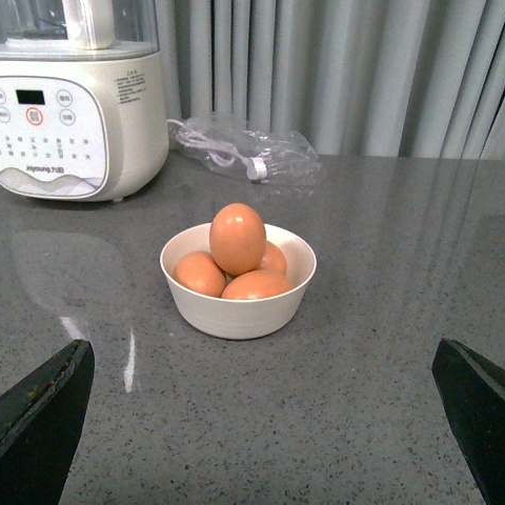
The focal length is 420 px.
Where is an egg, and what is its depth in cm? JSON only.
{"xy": [238, 226], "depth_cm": 30.1}
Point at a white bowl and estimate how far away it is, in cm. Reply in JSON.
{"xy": [236, 320], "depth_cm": 29.1}
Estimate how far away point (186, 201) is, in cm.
53.9
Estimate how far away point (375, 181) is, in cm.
61.4
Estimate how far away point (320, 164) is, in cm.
59.7
